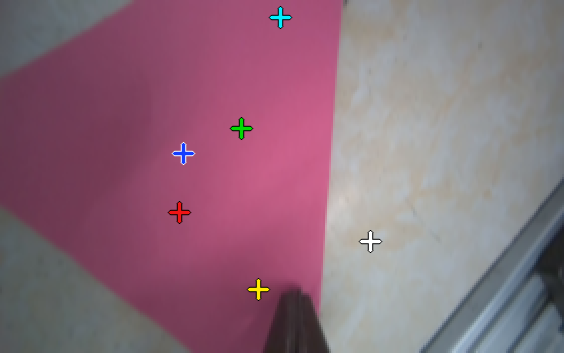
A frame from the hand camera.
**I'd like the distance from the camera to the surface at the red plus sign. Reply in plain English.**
Approximately 81 mm.

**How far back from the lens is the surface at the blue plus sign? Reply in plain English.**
81 mm from the camera.

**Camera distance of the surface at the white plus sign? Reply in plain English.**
Roughly 105 mm from the viewpoint.

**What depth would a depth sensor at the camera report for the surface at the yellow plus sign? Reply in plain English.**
Somewhere near 89 mm.

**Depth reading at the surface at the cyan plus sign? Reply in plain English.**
It's roughly 84 mm from the lens.

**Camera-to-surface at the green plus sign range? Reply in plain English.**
Depth: 85 mm.

